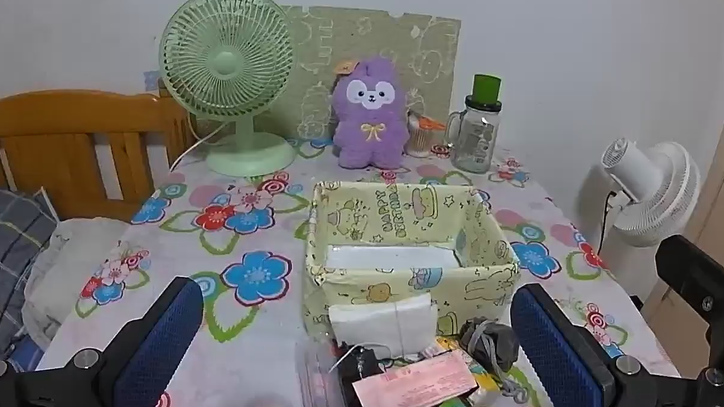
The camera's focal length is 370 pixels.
To narrow the gap between the white tissue pack and the green desk fan by nudging only the green desk fan, which side of the green desk fan do you touch, left or right, in the camera's view?
Answer:
left
If you cropped rows off the bottom of the photo one at a time, which of the green lid or the pink packet at pixel (415,386) would disappear first?
Answer:
the pink packet
Would rotating the camera to the right push the grey pouch further from the centre of view?
Answer:
no
Reading the picture upward from its lower edge, which comes last, the green desk fan or the white tissue pack?
Answer:
the green desk fan
Which of the green desk fan or the white tissue pack would a right-to-left scan of the image pass over second?
Answer:
the green desk fan
To focus on the green desk fan instead of the grey pouch, should a photographer set the lens farther or nearer?
Answer:
farther
